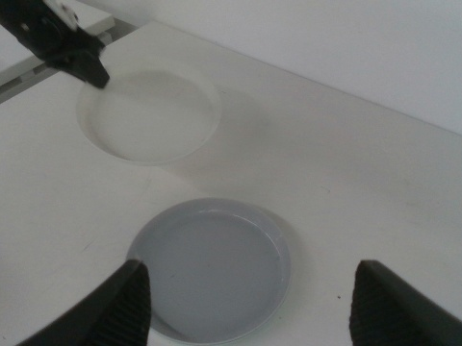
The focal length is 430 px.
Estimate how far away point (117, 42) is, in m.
0.84
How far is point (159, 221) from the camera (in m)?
0.54
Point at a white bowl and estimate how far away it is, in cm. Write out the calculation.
Location: (153, 114)
Edges: (82, 88), (215, 129)
Apparent size = √((215 - 82)² + (129 - 88)²) = 139 px
Actual size ≈ 17.9 cm
Depth = focal length · actual size / apparent size = 430 · 17.9 / 139 = 55.4 cm
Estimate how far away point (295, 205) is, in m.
0.55
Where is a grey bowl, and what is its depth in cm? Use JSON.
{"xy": [210, 244], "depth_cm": 51.6}
